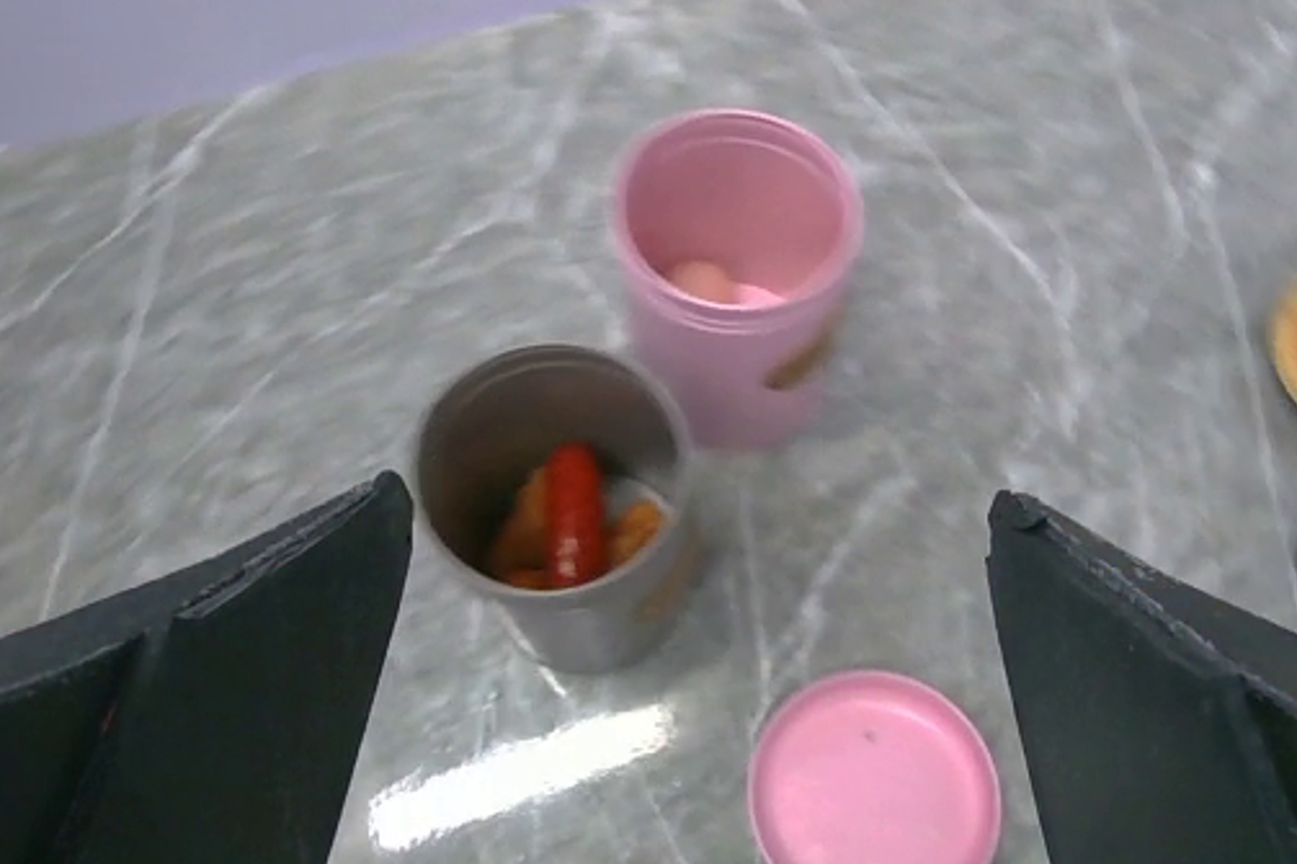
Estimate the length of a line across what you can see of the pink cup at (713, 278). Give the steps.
Real span ≈ 9.2 cm
Edge pixels: (627, 278), (847, 278)
Apparent span = 847 − 627 = 220 px
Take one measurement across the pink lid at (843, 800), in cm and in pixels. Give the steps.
Real span ≈ 11.3 cm
Edge pixels: (749, 800), (999, 800)
Apparent span = 999 − 749 = 250 px
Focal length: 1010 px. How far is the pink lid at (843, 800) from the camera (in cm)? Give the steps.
Depth = focal length × real span / apparent span = 1010 × 11.3 / 250 = 45.7 cm
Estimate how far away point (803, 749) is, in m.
0.479
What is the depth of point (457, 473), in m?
0.423
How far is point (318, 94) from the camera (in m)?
0.648
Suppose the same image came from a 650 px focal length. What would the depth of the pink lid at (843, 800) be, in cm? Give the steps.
Depth = focal length × real span / apparent span = 650 × 11.3 / 250 = 29.4 cm
